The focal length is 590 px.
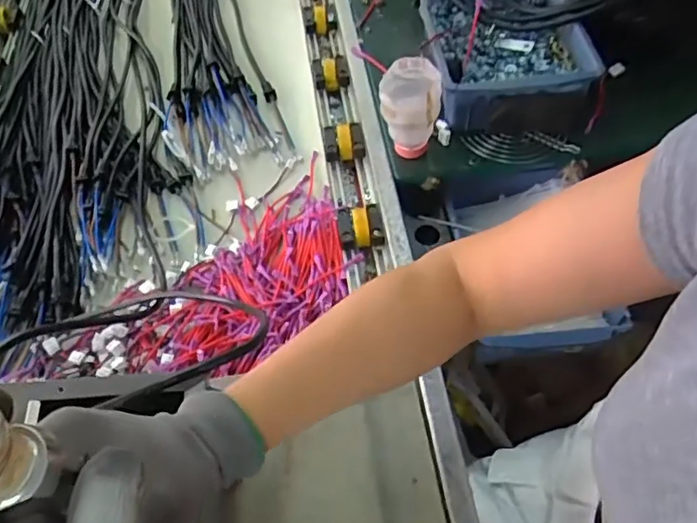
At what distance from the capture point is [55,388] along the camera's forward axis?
405 mm

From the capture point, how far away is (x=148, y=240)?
775 mm

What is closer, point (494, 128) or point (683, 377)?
point (683, 377)

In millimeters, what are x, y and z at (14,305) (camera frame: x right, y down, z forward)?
(-394, 52, 683)

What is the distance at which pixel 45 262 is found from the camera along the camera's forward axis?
28.39 inches

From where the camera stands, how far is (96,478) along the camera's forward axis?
200mm

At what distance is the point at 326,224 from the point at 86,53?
58.1 cm

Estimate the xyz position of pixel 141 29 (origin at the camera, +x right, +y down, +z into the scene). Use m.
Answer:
(-0.378, -0.423, 1.062)

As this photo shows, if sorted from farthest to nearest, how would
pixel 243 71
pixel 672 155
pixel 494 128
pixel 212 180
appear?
pixel 243 71 > pixel 212 180 > pixel 494 128 > pixel 672 155

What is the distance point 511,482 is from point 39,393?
44.4 cm

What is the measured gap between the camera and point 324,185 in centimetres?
80.5

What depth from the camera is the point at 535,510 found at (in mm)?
571

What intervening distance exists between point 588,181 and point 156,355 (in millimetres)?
500

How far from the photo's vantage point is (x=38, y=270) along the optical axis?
724 millimetres

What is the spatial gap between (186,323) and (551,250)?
1.513ft

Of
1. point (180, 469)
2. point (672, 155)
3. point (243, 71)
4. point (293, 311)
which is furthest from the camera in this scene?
point (243, 71)

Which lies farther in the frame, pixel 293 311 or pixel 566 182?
pixel 566 182

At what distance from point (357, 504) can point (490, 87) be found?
1.548 ft

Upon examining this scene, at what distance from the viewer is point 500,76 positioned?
72.3cm

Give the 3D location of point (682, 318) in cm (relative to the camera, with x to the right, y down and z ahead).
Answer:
(16.6, 2.8, 29.4)

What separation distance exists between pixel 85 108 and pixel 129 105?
0.070 metres

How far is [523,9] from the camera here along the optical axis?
2.534ft

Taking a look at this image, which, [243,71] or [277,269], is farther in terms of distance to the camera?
[243,71]
